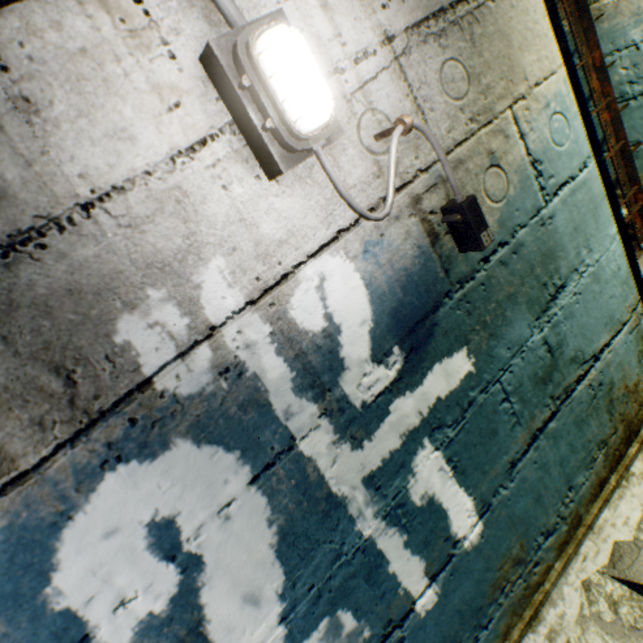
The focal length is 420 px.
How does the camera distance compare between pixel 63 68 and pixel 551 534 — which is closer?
pixel 63 68

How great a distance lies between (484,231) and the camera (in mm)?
1098

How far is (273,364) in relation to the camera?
95 centimetres

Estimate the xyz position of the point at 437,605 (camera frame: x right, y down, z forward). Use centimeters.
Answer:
(33, 82, 130)

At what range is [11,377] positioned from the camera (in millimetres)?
695

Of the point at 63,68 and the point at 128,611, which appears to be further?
the point at 128,611

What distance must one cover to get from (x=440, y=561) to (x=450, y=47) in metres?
1.46

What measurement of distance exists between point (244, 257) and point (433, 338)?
23.6 inches

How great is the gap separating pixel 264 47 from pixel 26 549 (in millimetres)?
988

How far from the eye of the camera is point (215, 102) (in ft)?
2.70

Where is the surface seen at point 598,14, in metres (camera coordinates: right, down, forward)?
(1.78, -1.99, 2.69)

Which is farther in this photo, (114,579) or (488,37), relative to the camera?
(488,37)

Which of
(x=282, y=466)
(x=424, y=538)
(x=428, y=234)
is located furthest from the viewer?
(x=424, y=538)

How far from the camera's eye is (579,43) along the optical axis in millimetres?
2560

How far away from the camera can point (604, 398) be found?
5.51 ft

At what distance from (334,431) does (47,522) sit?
0.62 m

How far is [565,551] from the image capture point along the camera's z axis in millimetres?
1613

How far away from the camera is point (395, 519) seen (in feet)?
3.90

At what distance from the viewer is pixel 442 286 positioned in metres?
1.20

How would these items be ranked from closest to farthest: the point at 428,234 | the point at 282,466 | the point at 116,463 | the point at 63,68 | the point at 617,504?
the point at 63,68, the point at 116,463, the point at 282,466, the point at 428,234, the point at 617,504

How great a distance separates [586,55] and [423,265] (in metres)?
2.49

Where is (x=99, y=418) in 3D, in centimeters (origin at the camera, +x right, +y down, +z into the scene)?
(-42, 18, 78)

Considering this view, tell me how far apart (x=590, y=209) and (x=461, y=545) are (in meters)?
1.22
